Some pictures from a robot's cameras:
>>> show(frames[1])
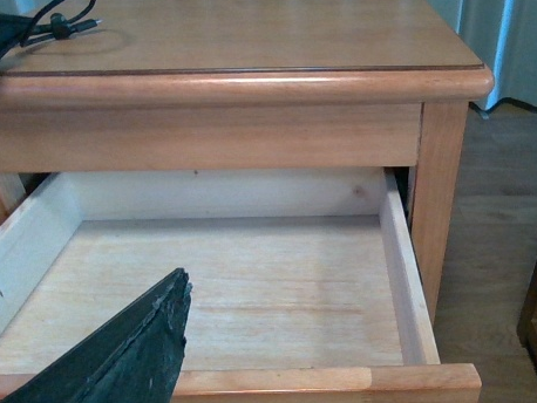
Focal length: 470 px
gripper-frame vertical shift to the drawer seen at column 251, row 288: Down 24.1 cm
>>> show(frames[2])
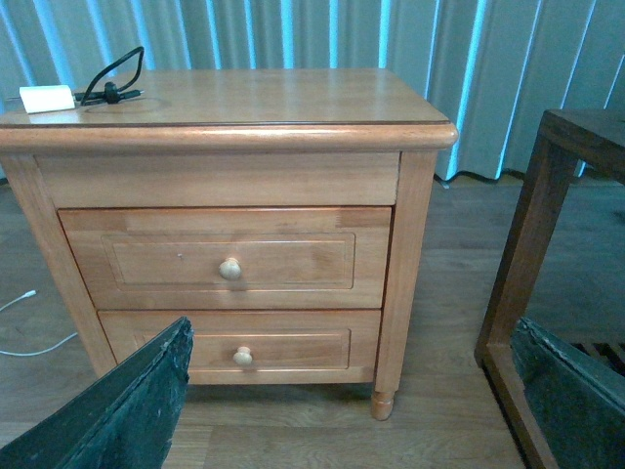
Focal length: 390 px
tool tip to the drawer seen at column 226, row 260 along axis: 31.5 cm
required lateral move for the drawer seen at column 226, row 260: Left
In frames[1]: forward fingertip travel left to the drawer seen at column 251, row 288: 24.9 cm
